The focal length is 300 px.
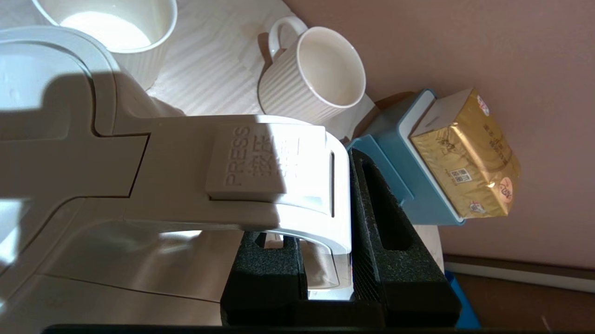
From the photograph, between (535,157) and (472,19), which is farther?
(535,157)

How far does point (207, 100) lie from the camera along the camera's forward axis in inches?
13.28

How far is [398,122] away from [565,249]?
0.47 m

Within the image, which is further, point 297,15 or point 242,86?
point 297,15

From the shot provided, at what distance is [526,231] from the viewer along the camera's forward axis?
0.57 m

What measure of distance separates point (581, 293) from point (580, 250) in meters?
0.15

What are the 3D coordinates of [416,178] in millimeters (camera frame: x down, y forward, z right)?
(12, 392, 154)

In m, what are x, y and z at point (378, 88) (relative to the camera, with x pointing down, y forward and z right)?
(-0.125, 0.464, 0.123)

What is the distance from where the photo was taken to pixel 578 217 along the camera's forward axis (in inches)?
18.48

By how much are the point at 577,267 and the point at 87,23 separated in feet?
2.91

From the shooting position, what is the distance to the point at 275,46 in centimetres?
36.2

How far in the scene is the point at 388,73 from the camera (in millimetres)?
434

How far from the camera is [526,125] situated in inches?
15.45

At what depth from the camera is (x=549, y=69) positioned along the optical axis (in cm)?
32.6

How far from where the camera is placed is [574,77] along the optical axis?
0.32 m

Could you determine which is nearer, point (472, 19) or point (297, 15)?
point (472, 19)

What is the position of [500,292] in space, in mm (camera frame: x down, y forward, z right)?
(305, 734, 500)

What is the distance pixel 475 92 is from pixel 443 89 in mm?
48

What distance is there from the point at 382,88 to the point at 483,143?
17.0cm

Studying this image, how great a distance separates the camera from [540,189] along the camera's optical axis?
1.519 feet
